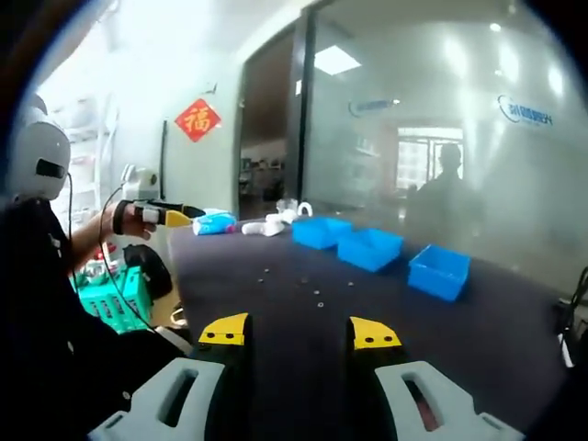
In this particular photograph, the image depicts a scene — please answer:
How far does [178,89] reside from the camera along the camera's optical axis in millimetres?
1160

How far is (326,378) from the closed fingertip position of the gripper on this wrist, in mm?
103

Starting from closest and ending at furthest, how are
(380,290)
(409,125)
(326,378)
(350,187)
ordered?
(326,378) < (380,290) < (409,125) < (350,187)

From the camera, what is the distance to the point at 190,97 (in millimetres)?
1259

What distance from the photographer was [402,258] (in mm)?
465

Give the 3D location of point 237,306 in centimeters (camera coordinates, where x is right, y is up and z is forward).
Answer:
(-10.1, -12.0, 26.5)

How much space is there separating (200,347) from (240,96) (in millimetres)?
2052

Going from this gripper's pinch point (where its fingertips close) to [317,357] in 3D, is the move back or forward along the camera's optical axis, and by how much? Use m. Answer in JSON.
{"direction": "forward", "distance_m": 0.055}

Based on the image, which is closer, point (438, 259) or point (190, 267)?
point (190, 267)

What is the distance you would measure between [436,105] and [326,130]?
1.789 ft

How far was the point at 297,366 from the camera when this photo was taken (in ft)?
0.559

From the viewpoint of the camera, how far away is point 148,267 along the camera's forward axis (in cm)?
115.4

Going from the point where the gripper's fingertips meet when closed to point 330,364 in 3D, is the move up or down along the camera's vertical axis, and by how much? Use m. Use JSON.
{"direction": "down", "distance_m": 0.095}

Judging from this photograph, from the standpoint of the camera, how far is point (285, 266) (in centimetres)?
40.7

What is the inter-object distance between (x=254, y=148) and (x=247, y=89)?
2.193 feet

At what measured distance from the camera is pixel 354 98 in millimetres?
715

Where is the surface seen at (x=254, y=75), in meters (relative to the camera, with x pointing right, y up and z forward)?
(-0.468, 1.414, 1.373)

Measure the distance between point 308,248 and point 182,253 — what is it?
339mm

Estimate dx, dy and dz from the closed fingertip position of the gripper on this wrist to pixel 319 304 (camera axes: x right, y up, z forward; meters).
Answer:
(0.012, -0.065, 0.157)

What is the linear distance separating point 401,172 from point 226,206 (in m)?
1.568

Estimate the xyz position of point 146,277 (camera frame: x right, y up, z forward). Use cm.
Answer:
(-123.4, -39.3, 112.0)

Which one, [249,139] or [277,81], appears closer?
[277,81]

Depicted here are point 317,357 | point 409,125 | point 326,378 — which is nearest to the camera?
point 326,378

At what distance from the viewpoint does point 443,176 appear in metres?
0.516

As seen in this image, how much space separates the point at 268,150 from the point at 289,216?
2.755ft

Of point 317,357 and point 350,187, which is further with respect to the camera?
point 350,187

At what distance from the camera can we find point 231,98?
1.475 meters
